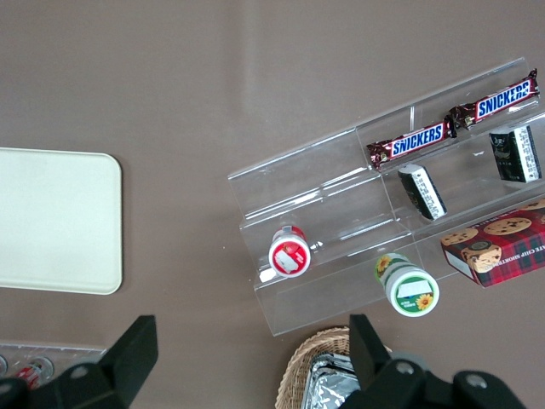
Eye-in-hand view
The picture puts the point at column 388, row 358 at a depth of 0.107 metres.
The picture puts the point at column 267, row 356 at a depth of 0.621 metres.
The picture puts the point at column 250, row 37 at a depth of 0.544 metres.
The picture puts the point at column 139, row 266 at a depth of 0.610 metres.
